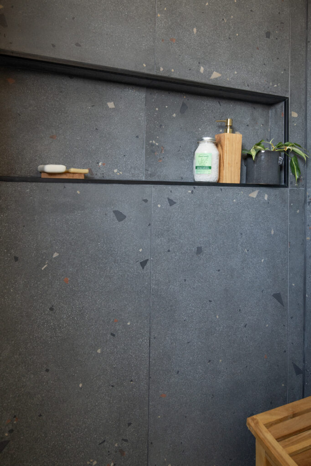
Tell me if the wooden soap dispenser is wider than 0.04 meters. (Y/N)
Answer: Y
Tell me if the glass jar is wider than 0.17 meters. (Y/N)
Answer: N
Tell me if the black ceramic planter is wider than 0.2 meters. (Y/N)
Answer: N
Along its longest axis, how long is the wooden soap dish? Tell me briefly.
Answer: Roughly 0.12 meters.
